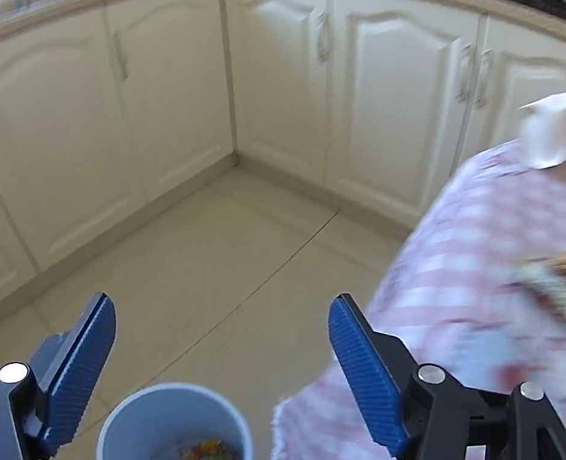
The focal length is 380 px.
closest to cam between the round light-blue plastic bin at column 173, row 453 and the pink checked tablecloth at column 495, row 270? Tell me briefly.
=> Should be the pink checked tablecloth.
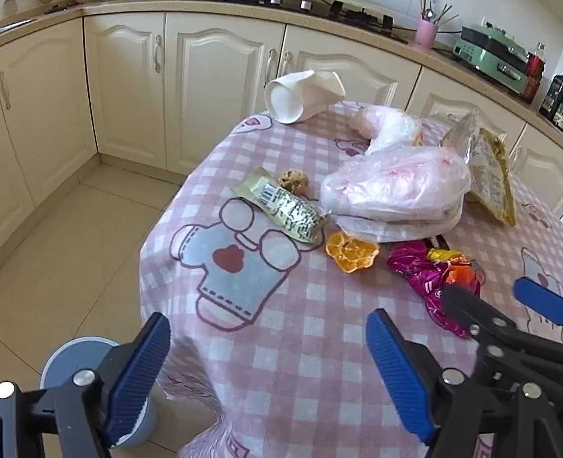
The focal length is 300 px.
closest to cam between the blue bin at column 76, row 357 and the spot at pixel column 363, row 395? Tell me briefly.
=> Should be the spot at pixel column 363, row 395.
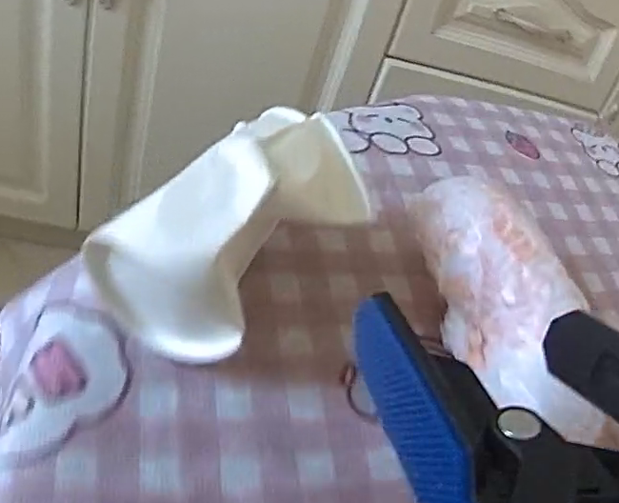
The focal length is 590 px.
closest to cam between the spot at pixel column 495, row 309 and the white crumpled paper cup at column 218, row 240? Reply in plain English.
=> Should be the white crumpled paper cup at column 218, row 240.
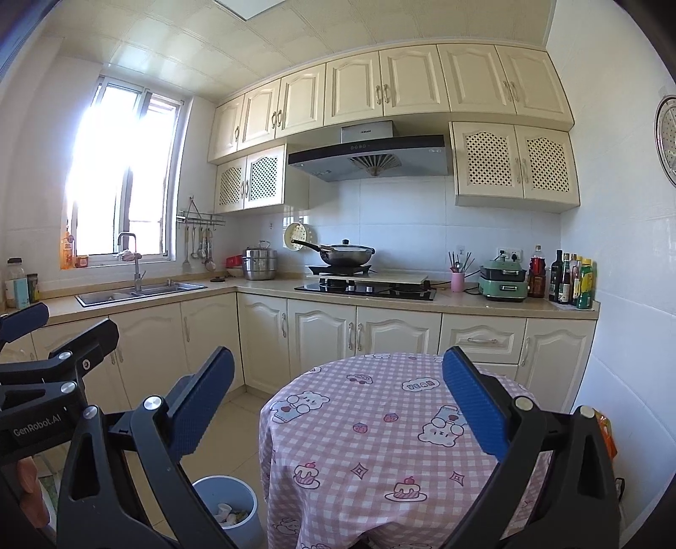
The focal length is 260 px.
closest to cam between the spot at pixel column 262, row 289 and the tabletop at column 380, row 427? Tell me briefly.
=> Should be the tabletop at column 380, row 427.
